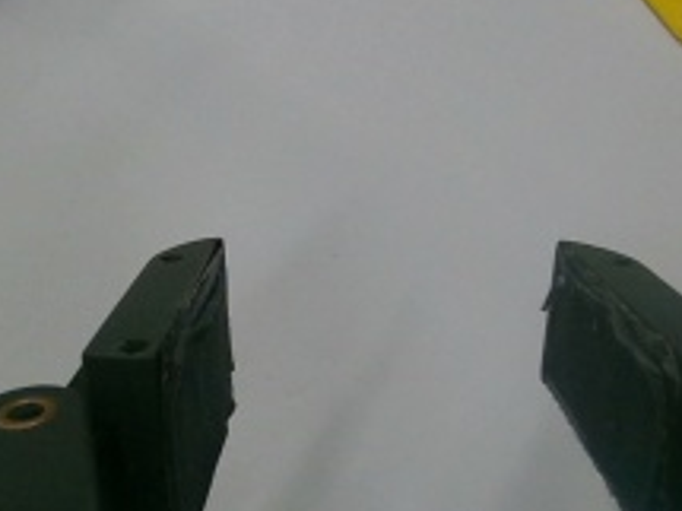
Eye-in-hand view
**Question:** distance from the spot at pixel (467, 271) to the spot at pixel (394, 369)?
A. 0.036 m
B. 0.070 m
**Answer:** A

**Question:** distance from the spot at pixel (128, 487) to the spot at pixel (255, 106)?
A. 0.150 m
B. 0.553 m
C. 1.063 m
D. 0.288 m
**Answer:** A

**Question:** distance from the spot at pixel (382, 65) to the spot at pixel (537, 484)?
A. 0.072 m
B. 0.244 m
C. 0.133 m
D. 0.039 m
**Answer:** C

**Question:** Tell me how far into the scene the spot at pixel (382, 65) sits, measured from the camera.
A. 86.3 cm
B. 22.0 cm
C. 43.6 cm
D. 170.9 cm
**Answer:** B

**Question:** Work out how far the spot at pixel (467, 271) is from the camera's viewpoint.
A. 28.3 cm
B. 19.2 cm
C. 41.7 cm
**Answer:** B

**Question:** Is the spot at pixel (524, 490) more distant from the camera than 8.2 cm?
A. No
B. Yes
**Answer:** B

